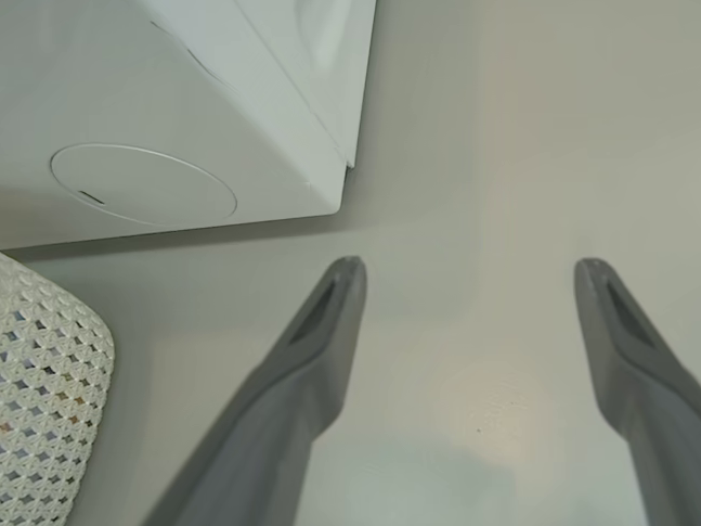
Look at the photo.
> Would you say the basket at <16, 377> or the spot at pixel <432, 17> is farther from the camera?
The spot at pixel <432, 17>.
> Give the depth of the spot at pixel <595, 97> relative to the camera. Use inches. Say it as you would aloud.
Fifteen inches.
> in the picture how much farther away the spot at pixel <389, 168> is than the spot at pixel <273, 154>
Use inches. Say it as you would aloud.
Four inches.
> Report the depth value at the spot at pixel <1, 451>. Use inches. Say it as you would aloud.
Thirteen inches.
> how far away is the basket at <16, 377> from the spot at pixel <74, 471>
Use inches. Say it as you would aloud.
Three inches.
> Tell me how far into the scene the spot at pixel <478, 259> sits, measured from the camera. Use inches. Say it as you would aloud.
Fourteen inches.
